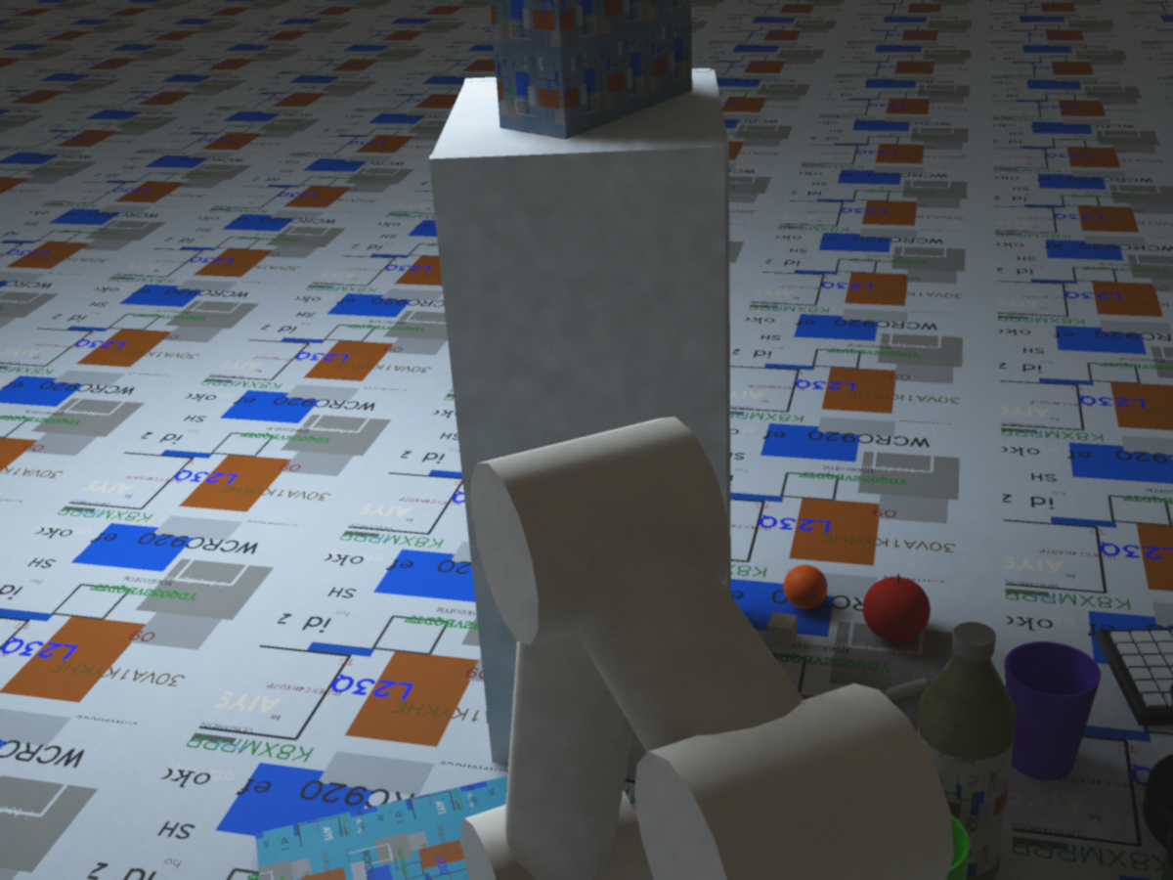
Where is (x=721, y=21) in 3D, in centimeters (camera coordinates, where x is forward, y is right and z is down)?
(405.7, 38.8, -120.0)

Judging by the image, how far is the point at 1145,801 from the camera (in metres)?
1.149

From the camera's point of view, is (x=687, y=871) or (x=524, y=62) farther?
(x=524, y=62)

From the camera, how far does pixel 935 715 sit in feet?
3.418

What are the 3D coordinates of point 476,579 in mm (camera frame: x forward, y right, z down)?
(1169, -91, 115)

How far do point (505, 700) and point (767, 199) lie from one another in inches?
62.57

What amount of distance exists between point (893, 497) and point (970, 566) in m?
0.160

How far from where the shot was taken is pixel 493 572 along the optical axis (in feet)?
2.222

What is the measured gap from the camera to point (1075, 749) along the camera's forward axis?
1.191 m

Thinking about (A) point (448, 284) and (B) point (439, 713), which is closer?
(A) point (448, 284)

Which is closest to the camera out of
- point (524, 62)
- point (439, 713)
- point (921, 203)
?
point (524, 62)

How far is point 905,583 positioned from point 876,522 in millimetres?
220

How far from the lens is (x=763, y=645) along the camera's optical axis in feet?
1.978

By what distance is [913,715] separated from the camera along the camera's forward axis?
1.287 meters

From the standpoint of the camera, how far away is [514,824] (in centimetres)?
82.2

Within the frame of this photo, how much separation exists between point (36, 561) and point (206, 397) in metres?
0.427

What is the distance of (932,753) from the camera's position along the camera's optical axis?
105.4 cm
